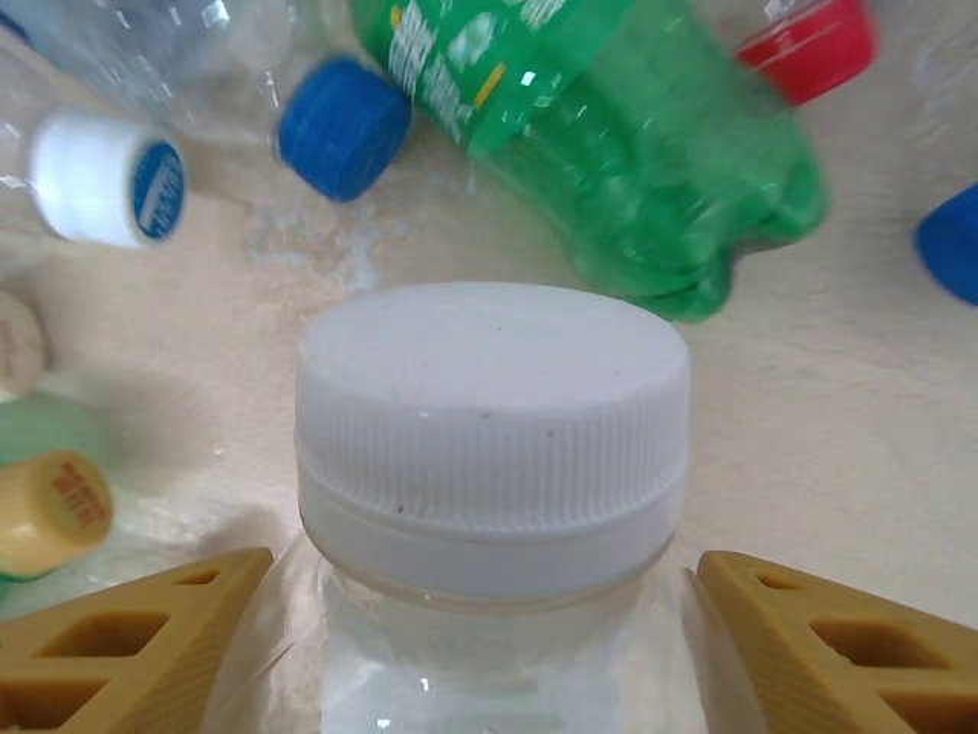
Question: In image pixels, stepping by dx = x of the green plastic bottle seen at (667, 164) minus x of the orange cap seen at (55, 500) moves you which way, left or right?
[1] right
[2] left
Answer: [1]

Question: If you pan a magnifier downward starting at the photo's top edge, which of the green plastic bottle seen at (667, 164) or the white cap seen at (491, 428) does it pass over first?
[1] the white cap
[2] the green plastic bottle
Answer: [2]

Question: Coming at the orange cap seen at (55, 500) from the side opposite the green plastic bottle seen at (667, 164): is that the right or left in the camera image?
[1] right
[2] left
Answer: [2]

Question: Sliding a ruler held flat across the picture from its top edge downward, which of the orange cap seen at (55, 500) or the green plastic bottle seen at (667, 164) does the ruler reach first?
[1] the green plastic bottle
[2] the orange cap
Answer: [1]

